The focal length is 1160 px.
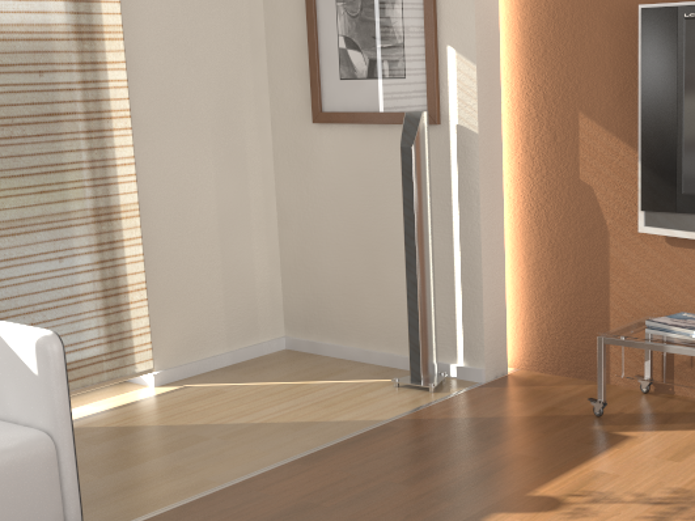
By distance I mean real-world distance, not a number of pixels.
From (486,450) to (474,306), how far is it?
990 mm

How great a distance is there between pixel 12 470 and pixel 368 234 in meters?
2.39

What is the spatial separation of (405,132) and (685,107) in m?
1.15

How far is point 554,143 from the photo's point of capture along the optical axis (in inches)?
191

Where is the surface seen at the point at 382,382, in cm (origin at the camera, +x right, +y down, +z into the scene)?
(16, 54, 507)

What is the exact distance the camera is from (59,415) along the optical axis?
3365mm

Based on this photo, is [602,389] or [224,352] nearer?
[602,389]

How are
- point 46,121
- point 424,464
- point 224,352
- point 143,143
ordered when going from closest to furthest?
point 424,464, point 46,121, point 143,143, point 224,352

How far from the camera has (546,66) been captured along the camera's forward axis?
4823 millimetres

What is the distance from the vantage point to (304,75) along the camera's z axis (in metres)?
5.43

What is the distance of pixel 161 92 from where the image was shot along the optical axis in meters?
5.16

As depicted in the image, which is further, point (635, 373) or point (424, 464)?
point (635, 373)

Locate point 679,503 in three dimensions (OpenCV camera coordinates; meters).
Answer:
(1.03, 0.75, 3.50)

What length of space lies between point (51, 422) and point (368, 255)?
223cm

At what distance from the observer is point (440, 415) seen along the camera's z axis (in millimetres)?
4549

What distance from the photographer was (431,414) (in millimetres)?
4573

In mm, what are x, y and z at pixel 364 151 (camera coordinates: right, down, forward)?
(80, -489, 5254)

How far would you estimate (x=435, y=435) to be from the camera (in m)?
4.31

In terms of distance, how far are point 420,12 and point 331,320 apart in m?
1.53

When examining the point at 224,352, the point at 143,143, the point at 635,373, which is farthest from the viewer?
the point at 224,352

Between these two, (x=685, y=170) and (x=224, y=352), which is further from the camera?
(x=224, y=352)

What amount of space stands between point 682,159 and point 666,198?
167mm

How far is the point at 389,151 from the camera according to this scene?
16.9 feet
